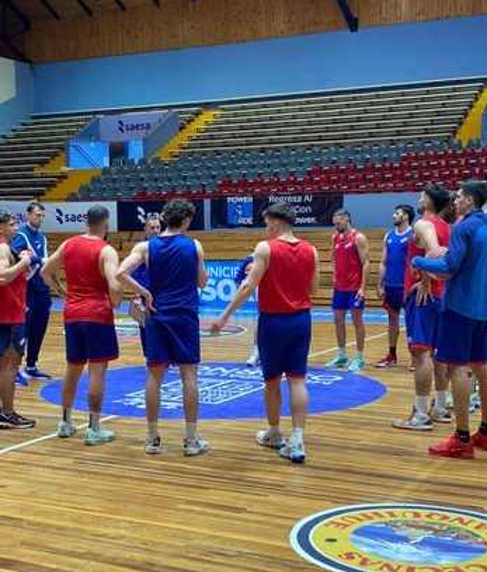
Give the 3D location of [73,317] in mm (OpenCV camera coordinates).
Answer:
(-1153, 215, 5568)

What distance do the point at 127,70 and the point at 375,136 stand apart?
9257 mm

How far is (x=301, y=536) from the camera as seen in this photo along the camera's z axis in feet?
12.8

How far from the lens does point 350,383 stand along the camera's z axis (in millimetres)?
8109

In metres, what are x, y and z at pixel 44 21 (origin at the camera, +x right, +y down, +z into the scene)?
(-6.67, -8.84, 27.64)

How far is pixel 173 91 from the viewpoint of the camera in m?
26.0

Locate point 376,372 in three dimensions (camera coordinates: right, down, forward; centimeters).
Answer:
(142, 92, 876)

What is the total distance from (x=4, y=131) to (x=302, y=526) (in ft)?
84.8

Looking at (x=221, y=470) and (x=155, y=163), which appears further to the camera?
(x=155, y=163)

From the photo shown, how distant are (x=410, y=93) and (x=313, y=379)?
16589 millimetres

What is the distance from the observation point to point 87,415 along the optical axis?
21.9 ft

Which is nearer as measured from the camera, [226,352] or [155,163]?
[226,352]

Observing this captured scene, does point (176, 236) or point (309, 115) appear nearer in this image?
point (176, 236)

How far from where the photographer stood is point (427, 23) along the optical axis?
22355 millimetres

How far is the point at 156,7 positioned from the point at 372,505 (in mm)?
23708

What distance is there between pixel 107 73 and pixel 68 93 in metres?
1.80

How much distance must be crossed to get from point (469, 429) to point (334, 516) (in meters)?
2.05

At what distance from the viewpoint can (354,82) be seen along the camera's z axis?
931 inches

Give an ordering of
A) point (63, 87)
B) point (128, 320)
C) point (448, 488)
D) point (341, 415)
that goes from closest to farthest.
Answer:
point (448, 488) → point (341, 415) → point (128, 320) → point (63, 87)

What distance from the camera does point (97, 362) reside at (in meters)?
5.62

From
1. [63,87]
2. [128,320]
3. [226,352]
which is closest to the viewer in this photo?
[226,352]

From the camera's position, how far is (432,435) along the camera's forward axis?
5.98 metres

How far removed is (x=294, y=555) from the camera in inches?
144
